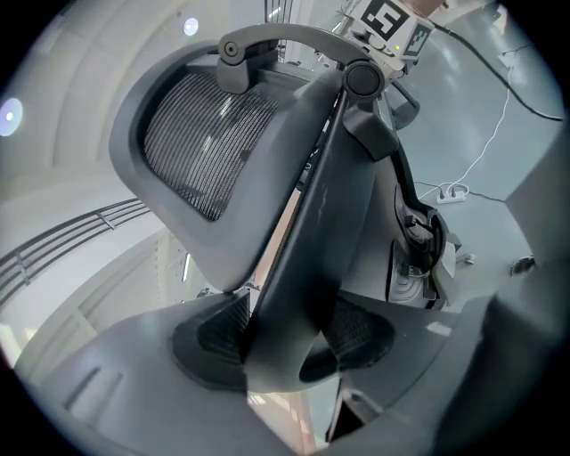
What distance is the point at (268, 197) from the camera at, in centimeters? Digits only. 12.9
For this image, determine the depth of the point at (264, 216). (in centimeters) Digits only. 13.0
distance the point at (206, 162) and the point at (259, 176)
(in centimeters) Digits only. 7.8
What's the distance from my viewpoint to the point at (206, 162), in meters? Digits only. 0.143
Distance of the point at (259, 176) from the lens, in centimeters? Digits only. 12.9
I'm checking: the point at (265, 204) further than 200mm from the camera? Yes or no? no
